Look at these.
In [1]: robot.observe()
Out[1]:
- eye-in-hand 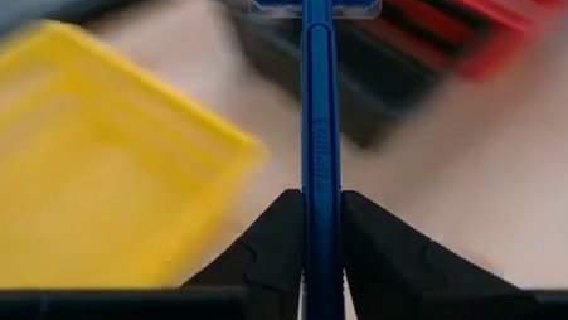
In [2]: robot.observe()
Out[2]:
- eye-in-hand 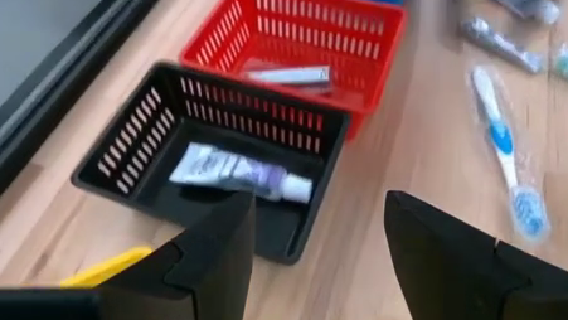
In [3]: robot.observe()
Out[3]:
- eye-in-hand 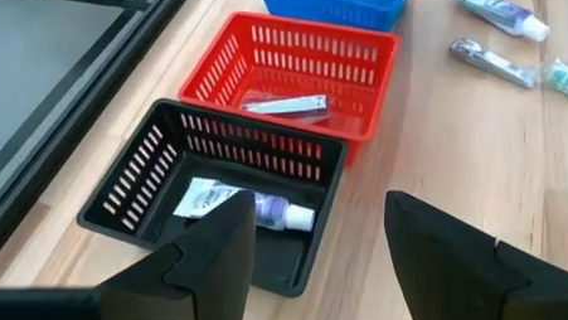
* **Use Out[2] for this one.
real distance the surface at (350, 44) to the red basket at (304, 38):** 43 millimetres
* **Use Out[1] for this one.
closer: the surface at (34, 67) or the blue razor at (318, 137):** the blue razor at (318, 137)
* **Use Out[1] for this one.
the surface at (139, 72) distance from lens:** 217 millimetres
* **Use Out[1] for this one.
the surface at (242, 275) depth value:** 64 millimetres
